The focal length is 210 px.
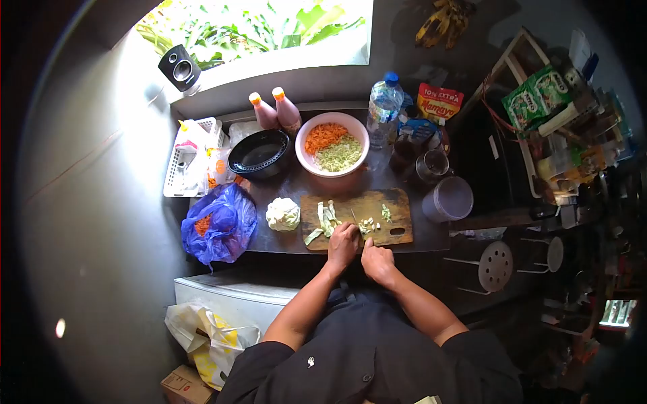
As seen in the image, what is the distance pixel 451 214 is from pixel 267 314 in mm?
607

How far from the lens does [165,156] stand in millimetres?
558

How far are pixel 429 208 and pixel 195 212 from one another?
0.783 metres

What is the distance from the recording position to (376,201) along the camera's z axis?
653 mm

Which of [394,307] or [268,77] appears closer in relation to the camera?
[394,307]

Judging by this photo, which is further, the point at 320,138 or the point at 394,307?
the point at 320,138

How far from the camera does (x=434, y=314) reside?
36.3 centimetres

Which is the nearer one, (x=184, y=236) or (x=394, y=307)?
(x=394, y=307)

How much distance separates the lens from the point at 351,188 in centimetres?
67.8

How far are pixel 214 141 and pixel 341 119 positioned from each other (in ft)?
1.504

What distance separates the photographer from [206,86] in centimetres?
53.7

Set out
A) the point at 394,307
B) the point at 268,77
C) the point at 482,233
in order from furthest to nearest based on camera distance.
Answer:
1. the point at 482,233
2. the point at 268,77
3. the point at 394,307

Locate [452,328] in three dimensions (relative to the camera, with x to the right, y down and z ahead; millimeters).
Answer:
(248, 266, 332)

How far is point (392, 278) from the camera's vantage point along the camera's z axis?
1.495 feet

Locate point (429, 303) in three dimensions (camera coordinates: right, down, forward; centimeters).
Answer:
(20.1, 21.3, 37.9)

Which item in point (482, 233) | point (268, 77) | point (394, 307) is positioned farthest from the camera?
point (482, 233)

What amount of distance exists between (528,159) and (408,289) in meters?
0.512

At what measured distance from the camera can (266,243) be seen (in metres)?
0.658

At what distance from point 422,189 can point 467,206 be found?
8.51 inches

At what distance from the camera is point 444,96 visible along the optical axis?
1.587 feet

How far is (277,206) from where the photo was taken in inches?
24.18

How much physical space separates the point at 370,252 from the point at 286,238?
0.912ft

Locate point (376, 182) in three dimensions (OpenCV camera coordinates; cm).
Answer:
(13.4, -7.5, 68.2)
